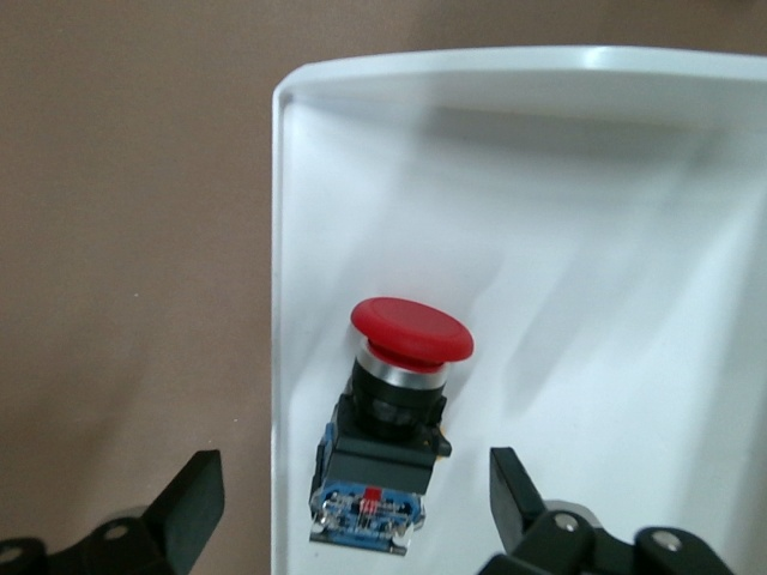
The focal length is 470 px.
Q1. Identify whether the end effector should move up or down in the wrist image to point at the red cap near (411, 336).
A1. up

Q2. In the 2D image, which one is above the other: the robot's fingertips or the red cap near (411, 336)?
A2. the red cap near (411, 336)

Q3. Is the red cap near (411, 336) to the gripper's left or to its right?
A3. right

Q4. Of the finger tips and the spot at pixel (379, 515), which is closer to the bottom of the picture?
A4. the spot at pixel (379, 515)

